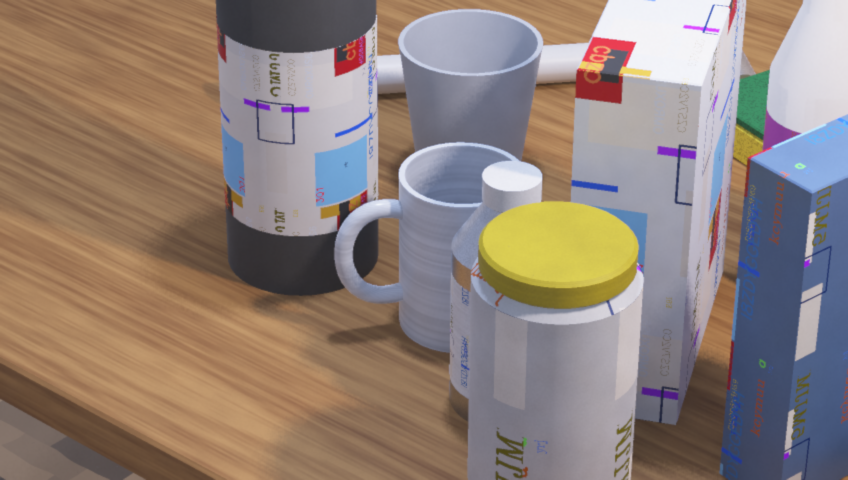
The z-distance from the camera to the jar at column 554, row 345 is 109.4 cm.
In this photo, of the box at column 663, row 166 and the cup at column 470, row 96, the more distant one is the cup.
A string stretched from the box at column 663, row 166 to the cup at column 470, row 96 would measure 23.8 cm.
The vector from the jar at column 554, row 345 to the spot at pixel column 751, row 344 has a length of 11.0 cm.
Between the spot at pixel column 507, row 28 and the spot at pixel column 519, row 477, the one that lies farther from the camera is the spot at pixel column 507, row 28.
